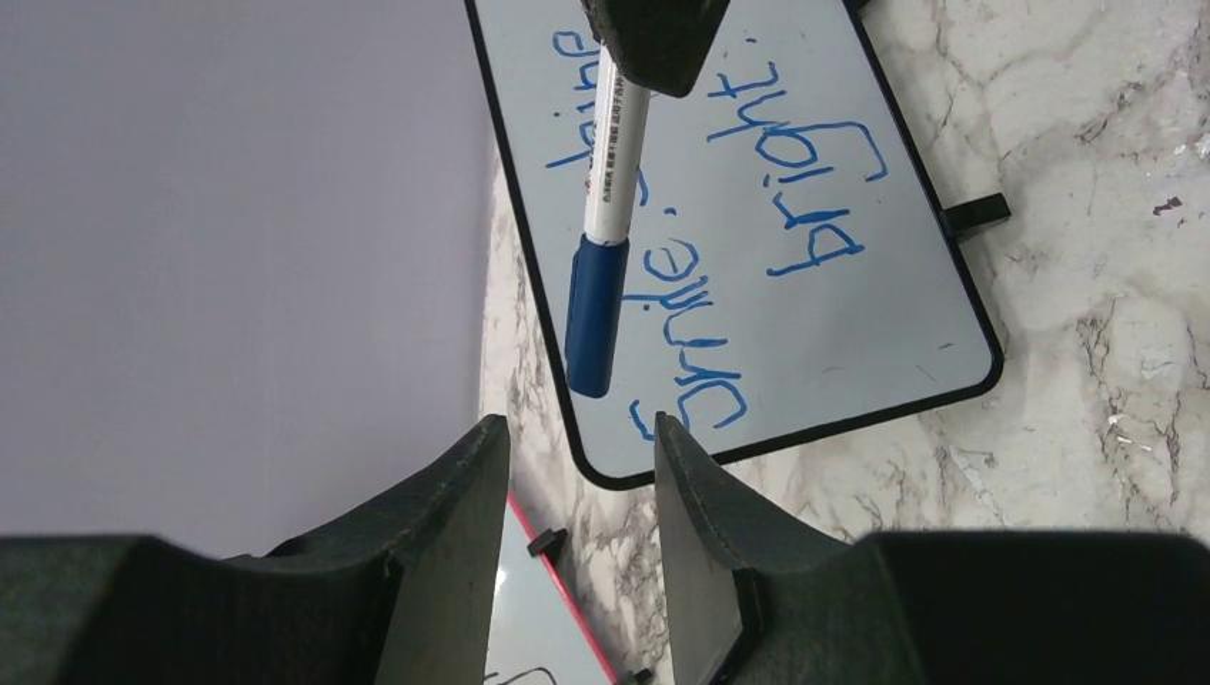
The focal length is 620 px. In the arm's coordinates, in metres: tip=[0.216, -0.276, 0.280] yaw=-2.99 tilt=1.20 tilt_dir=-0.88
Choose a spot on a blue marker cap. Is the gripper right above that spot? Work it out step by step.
Blue marker cap: at (598, 264)
Where the gripper would land: (1002, 403)
Error right in the image ~ 0.018 m, ignoring height (the point only appears left of the landing spot because of the viewpoint)
Error up in the image ~ 0.036 m
Image right, in the arm's axes = (cos(yaw), sin(yaw)) = (cos(-2.99), sin(-2.99)) = (-0.989, -0.151)
Image up, in the arm's axes = (-sin(yaw), cos(yaw)) = (0.151, -0.989)
Move = error right * image right + error up * image up = 0.018 * (-0.989, -0.151) + 0.036 * (0.151, -0.989) = (-0.012, -0.038) m
New position = tip + move = (0.216, -0.276) + (-0.012, -0.038) = (0.204, -0.314) m
Distance to move = sqrt((-0.012)**2 + (-0.038)**2) = 0.040 m
Lined up (within 0.02 m)? 0.040 >= 0.02, so no
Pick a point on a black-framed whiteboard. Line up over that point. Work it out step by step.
Black-framed whiteboard: at (804, 331)
Where the gripper would land: (1002, 403)
Error right in the image ~ -0.049 m
Error up in the image ~ 0.035 m
Image right, in the arm's axes = (cos(yaw), sin(yaw)) = (cos(-2.99), sin(-2.99)) = (-0.989, -0.151)
Image up, in the arm's axes = (-sin(yaw), cos(yaw)) = (0.151, -0.989)
Move = error right * image right + error up * image up = -0.049 * (-0.989, -0.151) + 0.035 * (0.151, -0.989) = (0.054, -0.027) m
New position = tip + move = (0.216, -0.276) + (0.054, -0.027) = (0.270, -0.303) m
Distance to move = sqrt(0.054**2 + (-0.027)**2) = 0.060 m
Lined up before moving (within 0.02 m)? 0.060 >= 0.02, so no
